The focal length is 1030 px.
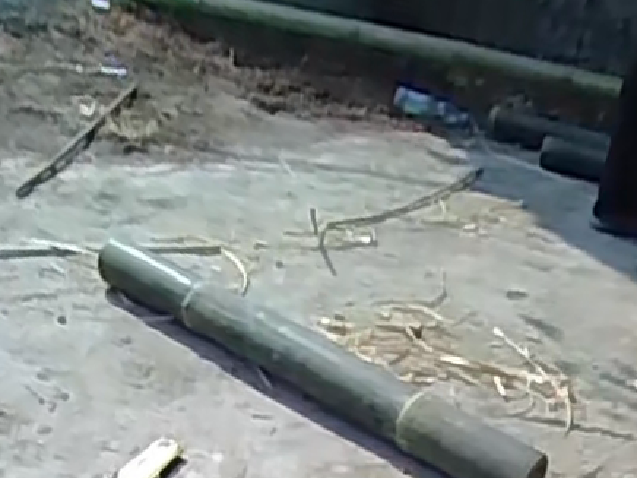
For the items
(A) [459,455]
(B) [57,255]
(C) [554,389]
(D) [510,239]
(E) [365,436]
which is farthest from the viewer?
(D) [510,239]

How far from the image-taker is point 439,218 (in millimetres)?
2540

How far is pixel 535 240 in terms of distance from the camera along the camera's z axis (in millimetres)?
2497

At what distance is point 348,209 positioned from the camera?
2607 millimetres

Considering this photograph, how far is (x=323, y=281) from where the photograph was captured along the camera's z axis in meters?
2.119

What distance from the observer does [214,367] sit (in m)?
1.676

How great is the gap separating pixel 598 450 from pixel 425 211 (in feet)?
3.905

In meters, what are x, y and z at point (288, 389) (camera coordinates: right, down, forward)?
(-0.046, 0.233, 1.582)

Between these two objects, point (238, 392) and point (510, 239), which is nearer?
point (238, 392)

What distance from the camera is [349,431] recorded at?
60.68 inches

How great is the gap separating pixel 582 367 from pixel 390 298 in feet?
1.362

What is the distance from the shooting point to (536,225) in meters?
2.648

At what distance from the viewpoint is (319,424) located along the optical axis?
1.541 meters

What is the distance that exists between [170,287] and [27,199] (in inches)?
31.78

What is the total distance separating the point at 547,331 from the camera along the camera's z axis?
191.3 centimetres

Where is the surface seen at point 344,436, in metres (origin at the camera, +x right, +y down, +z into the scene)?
(0.038, 0.296, 1.527)

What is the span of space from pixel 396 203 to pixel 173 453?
1.440 meters

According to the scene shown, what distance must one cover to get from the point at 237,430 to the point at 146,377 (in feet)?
0.707

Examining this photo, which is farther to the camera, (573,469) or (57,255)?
(57,255)

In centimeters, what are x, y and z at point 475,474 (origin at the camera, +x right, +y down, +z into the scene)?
(21.0, 31.5, 135.1)

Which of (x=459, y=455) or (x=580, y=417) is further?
(x=580, y=417)

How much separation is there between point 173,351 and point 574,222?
1471 mm

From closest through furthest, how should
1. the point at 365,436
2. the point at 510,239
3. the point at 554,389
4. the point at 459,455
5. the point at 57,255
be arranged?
the point at 459,455, the point at 365,436, the point at 554,389, the point at 57,255, the point at 510,239
